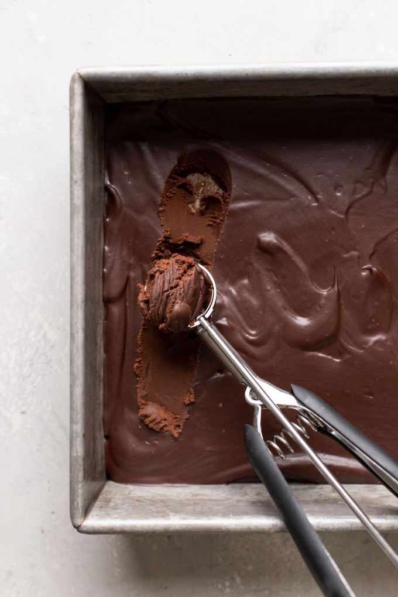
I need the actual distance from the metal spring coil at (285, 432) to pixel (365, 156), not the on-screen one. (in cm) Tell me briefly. Pixel (365, 156) lies at a distance from the metal spring coil at (285, 432) of about 13.5cm.
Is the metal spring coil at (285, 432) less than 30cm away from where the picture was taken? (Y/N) N
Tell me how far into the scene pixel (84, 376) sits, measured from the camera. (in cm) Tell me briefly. From the viewpoint of this photo, pixel (84, 376) is 34.5cm away.
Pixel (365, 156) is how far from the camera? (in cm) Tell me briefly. Pixel (365, 156) sits 37.0cm from the camera.
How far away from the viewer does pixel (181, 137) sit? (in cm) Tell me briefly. Pixel (181, 137) lies at roughly 37.2cm from the camera.
